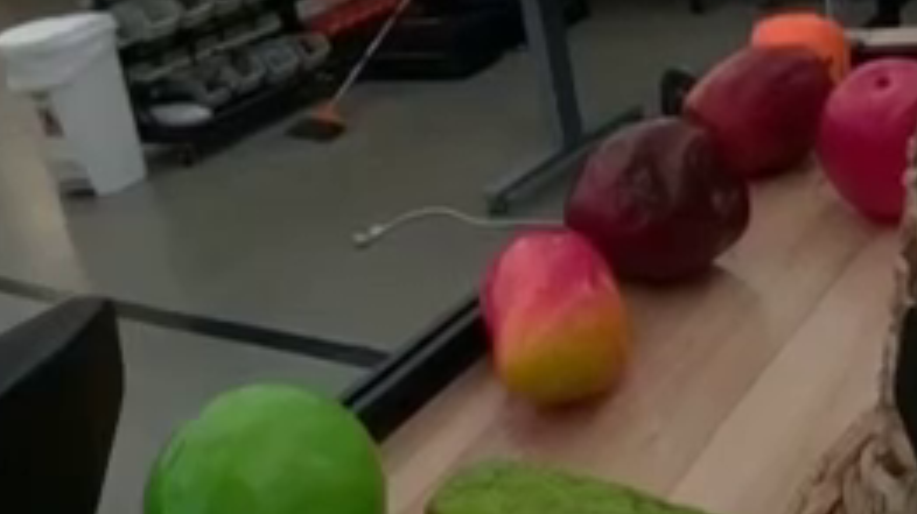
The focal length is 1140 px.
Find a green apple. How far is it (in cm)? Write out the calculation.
Pixel: (264, 498)
Edge pixels: (145, 510), (386, 510)
Size in pixels = 386 - 145 = 241 px
Actual size ≈ 8.0 cm
Distance from the camera = focal length × actual size / size in pixels = 1140 × 8.0 / 241 = 37.8 cm
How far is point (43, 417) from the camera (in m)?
0.088
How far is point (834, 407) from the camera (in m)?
0.441
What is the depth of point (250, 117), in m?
4.306
